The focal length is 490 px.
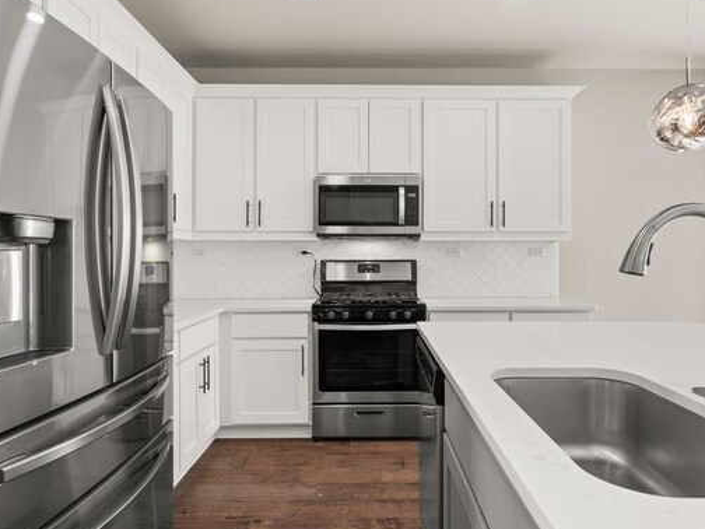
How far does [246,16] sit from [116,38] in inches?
37.1

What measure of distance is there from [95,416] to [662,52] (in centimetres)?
410

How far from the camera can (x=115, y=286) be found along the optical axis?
48.2 inches

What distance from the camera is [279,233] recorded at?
346 centimetres

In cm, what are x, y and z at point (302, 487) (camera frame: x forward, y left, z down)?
(259, 25, 115)

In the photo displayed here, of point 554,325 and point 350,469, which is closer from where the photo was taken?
point 554,325

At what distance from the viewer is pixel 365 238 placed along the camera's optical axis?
3.69 meters

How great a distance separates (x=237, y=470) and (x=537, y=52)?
3415 millimetres

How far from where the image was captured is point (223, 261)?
3768 millimetres

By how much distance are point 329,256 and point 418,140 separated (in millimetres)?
1072

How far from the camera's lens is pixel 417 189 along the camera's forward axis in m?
3.34

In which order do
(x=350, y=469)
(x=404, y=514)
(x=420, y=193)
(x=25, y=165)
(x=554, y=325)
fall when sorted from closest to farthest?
(x=25, y=165), (x=554, y=325), (x=404, y=514), (x=350, y=469), (x=420, y=193)

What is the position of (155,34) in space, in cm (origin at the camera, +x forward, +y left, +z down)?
(333, 131, -155)

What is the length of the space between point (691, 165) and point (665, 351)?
3.12 m

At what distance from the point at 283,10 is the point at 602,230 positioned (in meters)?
2.83

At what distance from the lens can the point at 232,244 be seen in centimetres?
376

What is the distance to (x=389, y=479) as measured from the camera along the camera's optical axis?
2667mm

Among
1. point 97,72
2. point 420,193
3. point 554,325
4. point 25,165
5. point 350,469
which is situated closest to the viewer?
point 25,165

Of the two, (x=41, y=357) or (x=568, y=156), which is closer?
(x=41, y=357)

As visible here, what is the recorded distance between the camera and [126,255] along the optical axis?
1.24 metres

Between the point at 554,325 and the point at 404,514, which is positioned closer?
the point at 554,325

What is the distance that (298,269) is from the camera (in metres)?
3.76

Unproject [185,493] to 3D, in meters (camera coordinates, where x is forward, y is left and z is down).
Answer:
(2.55, 0.84, 1.15)
